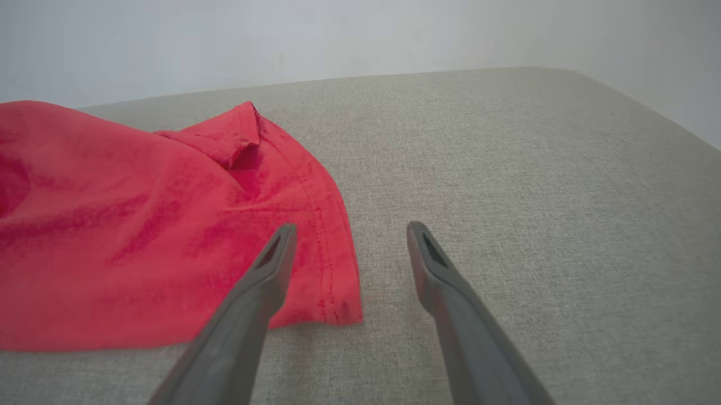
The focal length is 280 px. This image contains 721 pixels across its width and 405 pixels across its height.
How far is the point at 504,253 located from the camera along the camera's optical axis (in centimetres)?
15.2

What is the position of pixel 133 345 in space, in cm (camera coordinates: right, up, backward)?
(-11.1, -5.8, -12.9)

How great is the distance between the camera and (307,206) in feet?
0.553

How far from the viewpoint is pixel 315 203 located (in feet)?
0.563

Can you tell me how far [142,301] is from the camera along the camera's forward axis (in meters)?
0.136

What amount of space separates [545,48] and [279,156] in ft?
1.990

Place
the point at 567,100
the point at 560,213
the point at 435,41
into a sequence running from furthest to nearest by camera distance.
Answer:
the point at 435,41 → the point at 567,100 → the point at 560,213

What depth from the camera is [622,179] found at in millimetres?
188

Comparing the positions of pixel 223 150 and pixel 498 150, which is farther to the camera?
pixel 498 150

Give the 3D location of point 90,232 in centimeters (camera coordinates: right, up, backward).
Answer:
(-16.8, -0.5, -16.3)

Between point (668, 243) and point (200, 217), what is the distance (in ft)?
0.874

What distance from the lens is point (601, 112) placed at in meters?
0.266

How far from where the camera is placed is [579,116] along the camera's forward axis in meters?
0.258

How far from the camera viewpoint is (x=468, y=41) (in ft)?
1.701

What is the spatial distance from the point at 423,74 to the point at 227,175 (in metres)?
0.323

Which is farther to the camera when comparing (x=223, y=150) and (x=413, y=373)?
(x=223, y=150)

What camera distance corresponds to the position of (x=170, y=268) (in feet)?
0.471

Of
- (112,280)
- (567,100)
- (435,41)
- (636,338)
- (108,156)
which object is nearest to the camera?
(636,338)

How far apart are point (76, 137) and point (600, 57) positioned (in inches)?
32.15

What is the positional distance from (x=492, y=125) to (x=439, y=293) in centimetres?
22.0

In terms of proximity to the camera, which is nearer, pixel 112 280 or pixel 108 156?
pixel 112 280

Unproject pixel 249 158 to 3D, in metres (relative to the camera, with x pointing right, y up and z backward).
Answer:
(-0.081, 0.048, -0.197)

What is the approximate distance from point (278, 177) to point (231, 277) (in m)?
0.073
